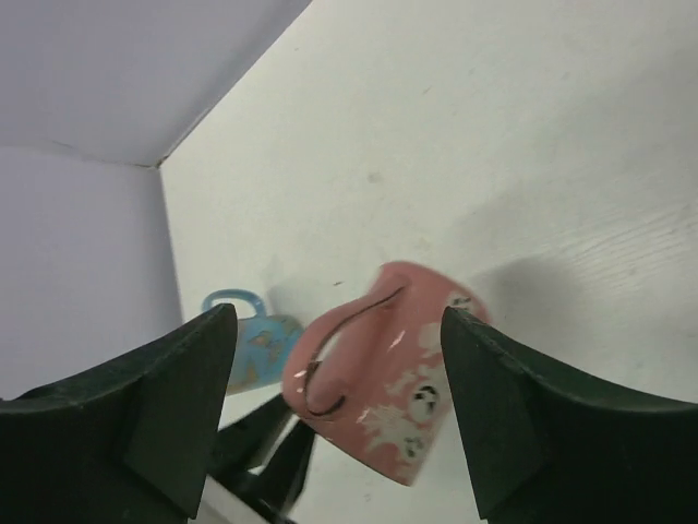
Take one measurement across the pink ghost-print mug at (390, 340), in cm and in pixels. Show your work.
True size ≈ 11.0 cm
Edge pixels: (338, 446), (426, 269)
Apparent size = √((426 - 338)² + (446 - 269)²) = 198 px
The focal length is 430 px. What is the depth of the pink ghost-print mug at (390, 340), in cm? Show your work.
Distance from the camera = focal length · true size / apparent size = 430 · 11.0 / 198 = 23.9 cm
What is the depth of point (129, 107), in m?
0.671
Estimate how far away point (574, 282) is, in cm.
32.5
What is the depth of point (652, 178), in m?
0.291
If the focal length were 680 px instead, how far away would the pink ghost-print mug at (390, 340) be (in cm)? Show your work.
Distance from the camera = focal length · true size / apparent size = 680 · 11.0 / 198 = 37.8 cm
